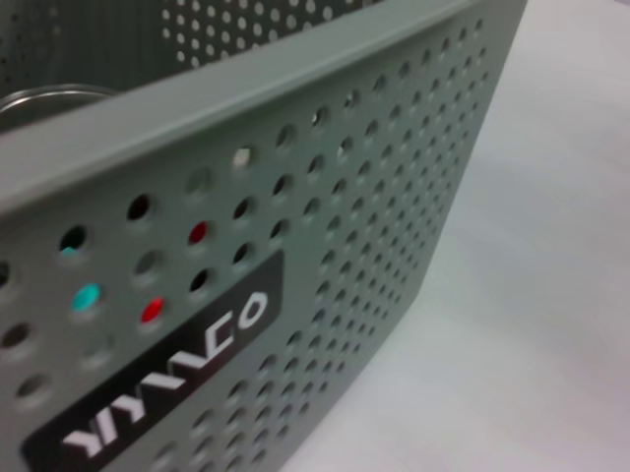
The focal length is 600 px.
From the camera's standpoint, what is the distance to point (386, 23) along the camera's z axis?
0.335 ft

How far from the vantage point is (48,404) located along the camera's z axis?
0.287 ft

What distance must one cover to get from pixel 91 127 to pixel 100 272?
2.3cm

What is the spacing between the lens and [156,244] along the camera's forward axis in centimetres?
8.9

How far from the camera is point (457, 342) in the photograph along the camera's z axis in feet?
0.855

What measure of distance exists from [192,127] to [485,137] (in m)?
0.360

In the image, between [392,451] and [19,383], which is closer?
[19,383]

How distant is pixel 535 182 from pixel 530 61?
0.191 m

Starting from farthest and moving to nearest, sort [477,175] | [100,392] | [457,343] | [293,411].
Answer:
[477,175] → [457,343] → [293,411] → [100,392]

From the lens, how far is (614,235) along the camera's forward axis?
13.06 inches

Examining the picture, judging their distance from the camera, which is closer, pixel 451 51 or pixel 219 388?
pixel 219 388

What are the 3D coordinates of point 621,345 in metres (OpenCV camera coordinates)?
(0.139, 0.047, 0.269)

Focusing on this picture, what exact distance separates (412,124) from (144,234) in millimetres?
85

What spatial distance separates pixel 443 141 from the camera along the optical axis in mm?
178

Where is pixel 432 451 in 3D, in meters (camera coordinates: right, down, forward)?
(0.045, 0.077, 0.220)

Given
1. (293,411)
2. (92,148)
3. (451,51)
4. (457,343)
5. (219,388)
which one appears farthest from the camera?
(457,343)

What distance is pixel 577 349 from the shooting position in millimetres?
265

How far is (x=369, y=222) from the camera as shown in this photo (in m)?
0.158

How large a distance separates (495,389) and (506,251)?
0.300 ft

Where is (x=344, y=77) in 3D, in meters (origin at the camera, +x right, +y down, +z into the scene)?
(0.006, -0.030, 0.109)

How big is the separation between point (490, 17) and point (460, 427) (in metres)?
0.147

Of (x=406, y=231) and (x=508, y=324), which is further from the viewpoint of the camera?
(x=508, y=324)

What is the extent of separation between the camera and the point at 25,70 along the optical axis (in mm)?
319
